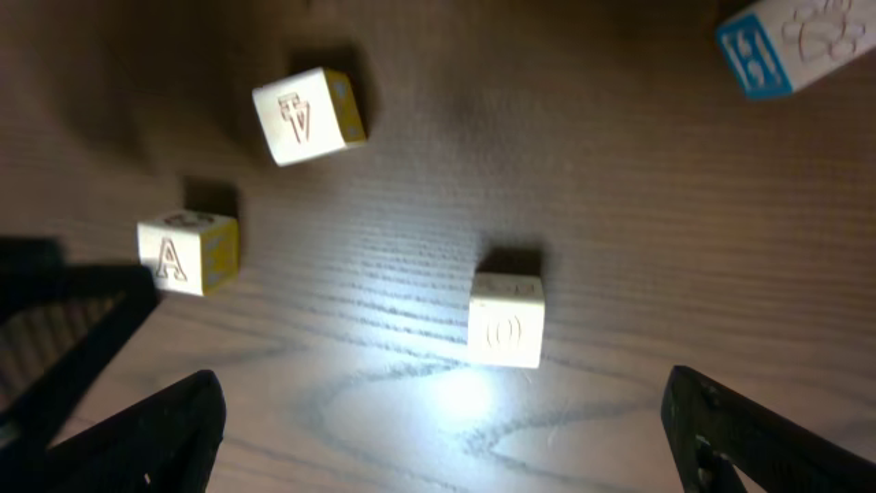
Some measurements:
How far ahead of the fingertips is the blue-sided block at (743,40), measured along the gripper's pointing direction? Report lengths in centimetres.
Approx. 9.9 centimetres.
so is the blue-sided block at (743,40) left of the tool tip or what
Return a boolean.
False
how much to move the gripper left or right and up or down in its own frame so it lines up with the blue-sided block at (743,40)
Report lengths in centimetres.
Right by 10.8 centimetres, up by 7.2 centimetres.
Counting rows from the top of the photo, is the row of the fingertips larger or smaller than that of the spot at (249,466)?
Smaller.
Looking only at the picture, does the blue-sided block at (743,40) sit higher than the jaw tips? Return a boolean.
True.
